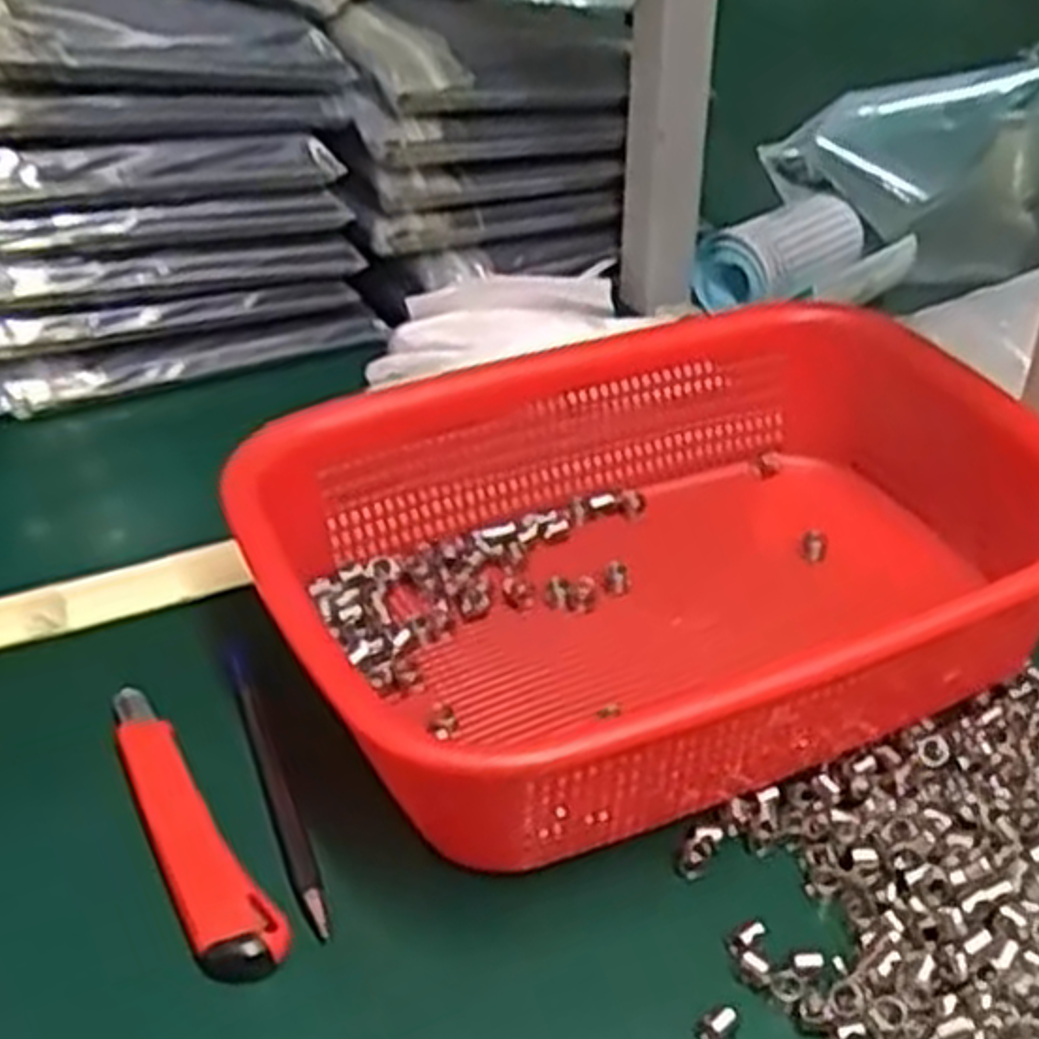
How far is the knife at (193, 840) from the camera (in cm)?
43.4
